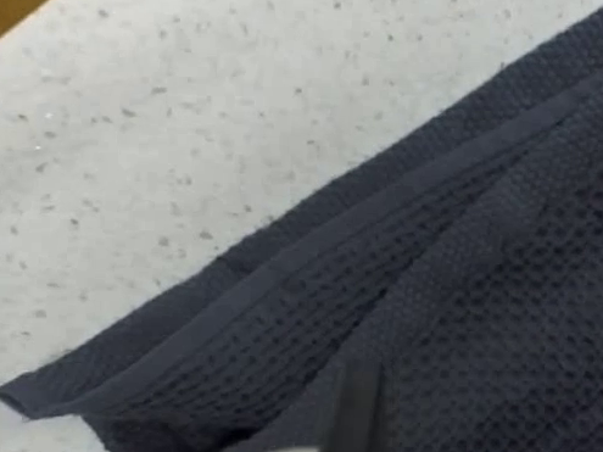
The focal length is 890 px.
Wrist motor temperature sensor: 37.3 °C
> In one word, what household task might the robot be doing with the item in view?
folding
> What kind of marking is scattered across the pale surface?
small grey specks
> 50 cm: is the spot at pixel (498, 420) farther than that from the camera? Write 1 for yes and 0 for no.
0
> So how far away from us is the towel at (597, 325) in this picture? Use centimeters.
26.6 cm
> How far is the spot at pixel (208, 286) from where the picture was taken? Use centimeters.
27.2 cm
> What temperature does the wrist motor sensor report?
37.3 °C
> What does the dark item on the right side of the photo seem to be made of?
woven fabric
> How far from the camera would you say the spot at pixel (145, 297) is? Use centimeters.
28.2 cm
